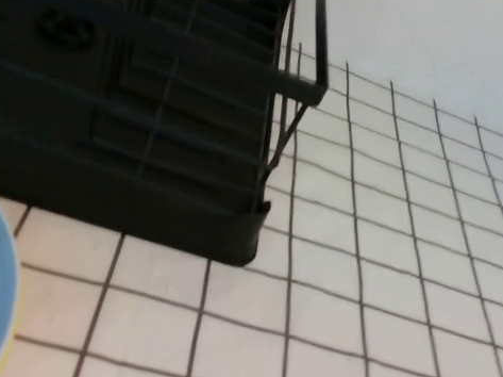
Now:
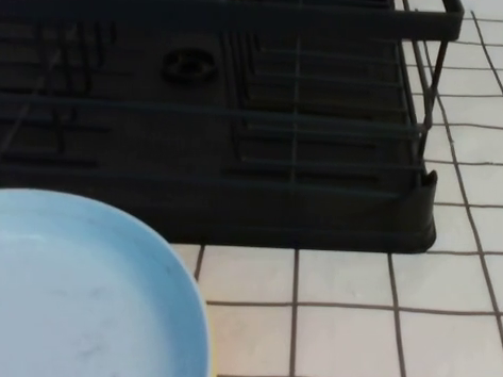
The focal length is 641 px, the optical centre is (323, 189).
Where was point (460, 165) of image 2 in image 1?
[296, 198]
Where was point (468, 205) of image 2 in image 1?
[291, 235]
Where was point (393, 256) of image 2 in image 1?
[213, 263]
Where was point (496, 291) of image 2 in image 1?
[291, 316]
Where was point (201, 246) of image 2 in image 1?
[28, 206]
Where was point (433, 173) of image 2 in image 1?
[268, 202]
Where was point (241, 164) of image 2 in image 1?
[93, 139]
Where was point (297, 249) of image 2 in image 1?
[124, 234]
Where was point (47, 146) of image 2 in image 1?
out of view
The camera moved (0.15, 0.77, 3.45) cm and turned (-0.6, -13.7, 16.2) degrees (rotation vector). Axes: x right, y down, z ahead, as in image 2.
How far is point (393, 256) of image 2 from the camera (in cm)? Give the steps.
Same point in image 1: (213, 263)
Lens distortion: small
With the camera's turn undone = (213, 263) rotated by (0.6, 13.7, -16.2) degrees = (389, 262)
Parallax in y = 262 - 256 = 6 px, too small to triangulate
Depth ≈ 36.1 cm
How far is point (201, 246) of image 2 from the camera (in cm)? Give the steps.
Same point in image 1: (28, 206)
Lens distortion: small
With the camera's turn undone = (28, 206) rotated by (0.6, 13.7, -16.2) degrees = (210, 253)
Parallax in x = 210 - 201 = 9 px, too small to triangulate
Depth ≈ 35.5 cm
